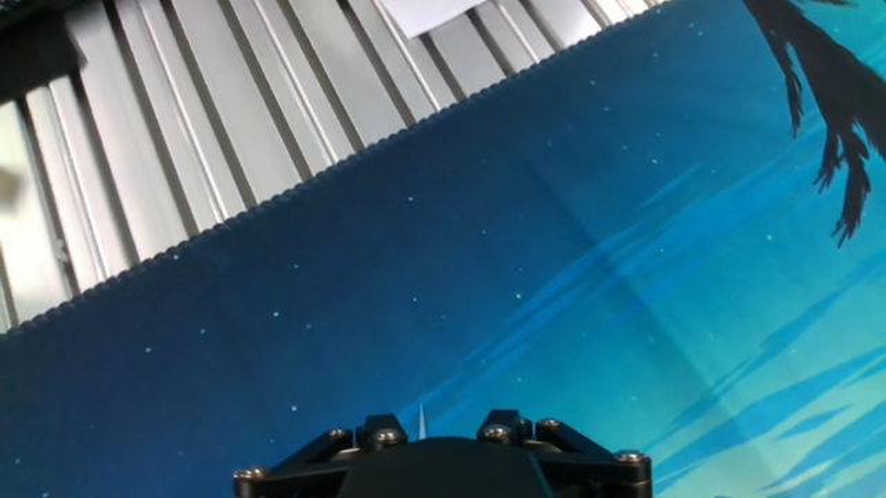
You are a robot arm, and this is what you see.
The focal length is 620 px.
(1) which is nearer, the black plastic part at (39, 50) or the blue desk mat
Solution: the blue desk mat
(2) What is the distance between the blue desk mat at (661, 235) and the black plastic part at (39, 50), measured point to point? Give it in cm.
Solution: 46.9 centimeters
